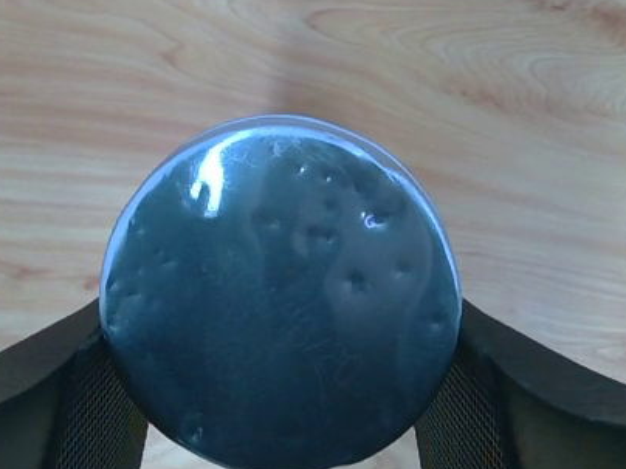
What's the camera depth reading for the spot at (584, 133)?
Around 23.1 cm.
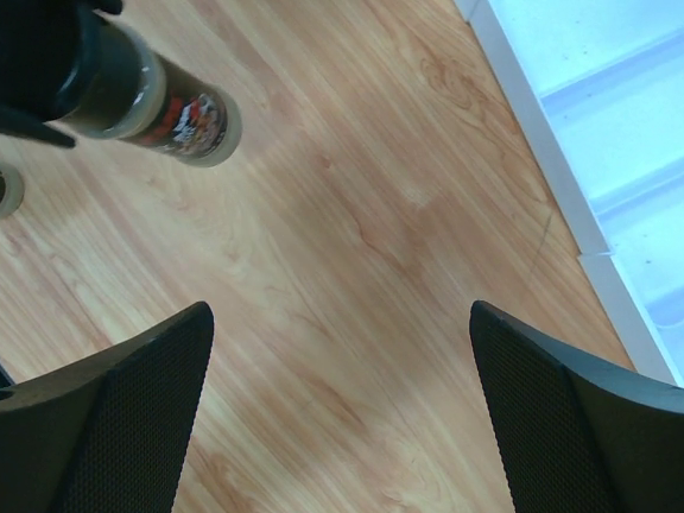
What's the camera depth reading for the spot at (396, 162)?
Around 31.6 cm.
